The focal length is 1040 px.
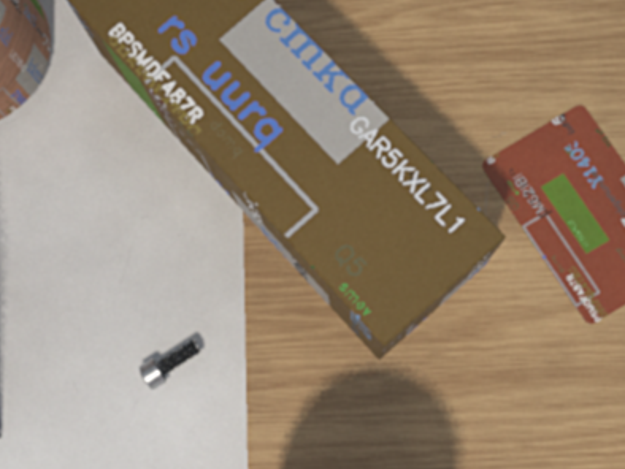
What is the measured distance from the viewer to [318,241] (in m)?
0.40

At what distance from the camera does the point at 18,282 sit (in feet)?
1.55

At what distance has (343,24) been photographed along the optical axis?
1.609 feet

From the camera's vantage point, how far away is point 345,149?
408 millimetres

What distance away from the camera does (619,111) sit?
0.48 m

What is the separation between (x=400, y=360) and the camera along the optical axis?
1.504 ft

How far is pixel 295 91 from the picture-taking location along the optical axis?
0.41 metres
